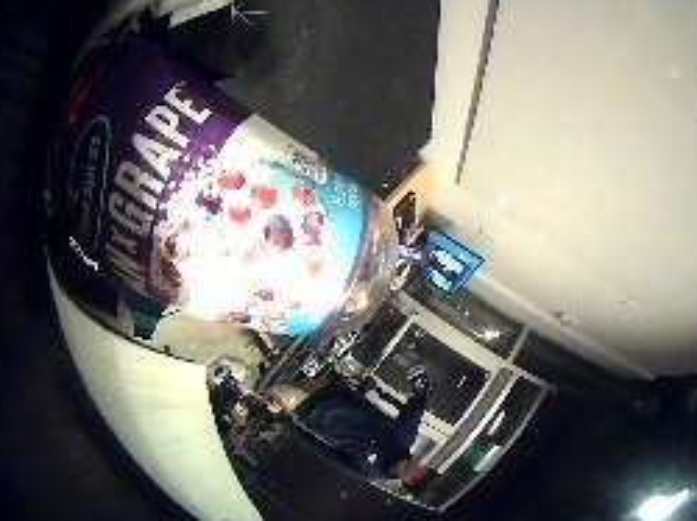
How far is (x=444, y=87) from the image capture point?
0.477m

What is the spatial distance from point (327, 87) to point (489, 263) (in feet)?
4.124

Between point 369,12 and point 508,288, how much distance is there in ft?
5.226

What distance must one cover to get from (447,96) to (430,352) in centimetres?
269.2

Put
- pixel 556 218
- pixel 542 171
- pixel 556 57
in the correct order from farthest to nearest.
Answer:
pixel 556 218
pixel 542 171
pixel 556 57

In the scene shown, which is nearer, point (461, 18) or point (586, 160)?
point (461, 18)

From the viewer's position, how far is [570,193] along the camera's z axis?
0.404 m

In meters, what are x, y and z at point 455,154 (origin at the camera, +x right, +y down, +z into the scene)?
(0.399, -0.399, 0.670)

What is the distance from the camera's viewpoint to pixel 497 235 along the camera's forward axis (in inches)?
33.93

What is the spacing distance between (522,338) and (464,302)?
2.313ft

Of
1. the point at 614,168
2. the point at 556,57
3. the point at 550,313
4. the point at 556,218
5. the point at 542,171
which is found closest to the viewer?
the point at 556,57

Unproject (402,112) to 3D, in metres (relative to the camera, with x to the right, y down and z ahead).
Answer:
(0.134, -0.418, 0.499)

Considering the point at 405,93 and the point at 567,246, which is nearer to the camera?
the point at 405,93

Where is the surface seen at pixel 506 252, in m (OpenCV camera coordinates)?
(0.798, -0.002, 0.910)

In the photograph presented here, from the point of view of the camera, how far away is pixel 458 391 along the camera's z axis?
2.265m

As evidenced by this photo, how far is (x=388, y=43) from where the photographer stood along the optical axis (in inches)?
12.05

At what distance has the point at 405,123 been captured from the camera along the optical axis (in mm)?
538

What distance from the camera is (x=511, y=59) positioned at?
25.5 cm

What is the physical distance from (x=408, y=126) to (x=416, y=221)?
2.144ft

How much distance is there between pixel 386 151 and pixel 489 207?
54.6 centimetres

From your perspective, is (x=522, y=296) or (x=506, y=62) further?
(x=522, y=296)

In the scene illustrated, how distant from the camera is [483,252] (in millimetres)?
1066

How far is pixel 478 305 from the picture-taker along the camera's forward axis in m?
1.950
